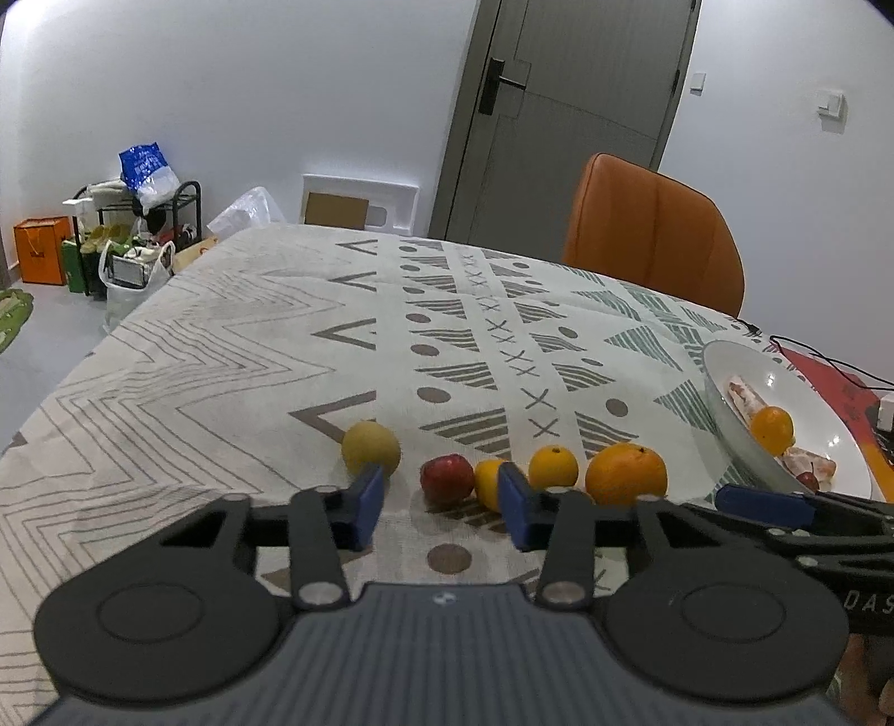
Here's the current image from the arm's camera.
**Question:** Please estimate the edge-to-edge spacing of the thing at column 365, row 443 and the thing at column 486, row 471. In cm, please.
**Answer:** 3.4

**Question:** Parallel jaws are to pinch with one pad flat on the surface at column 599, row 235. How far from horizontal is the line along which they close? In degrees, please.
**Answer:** 24

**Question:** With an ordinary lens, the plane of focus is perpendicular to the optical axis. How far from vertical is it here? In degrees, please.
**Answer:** 35

